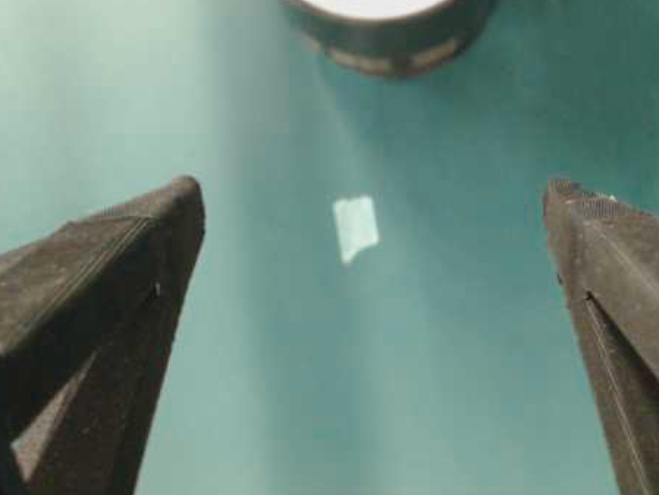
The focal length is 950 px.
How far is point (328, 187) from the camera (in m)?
0.298
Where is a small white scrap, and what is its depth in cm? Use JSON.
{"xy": [355, 222], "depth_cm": 29.7}
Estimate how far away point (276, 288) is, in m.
0.295
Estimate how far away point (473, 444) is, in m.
0.289
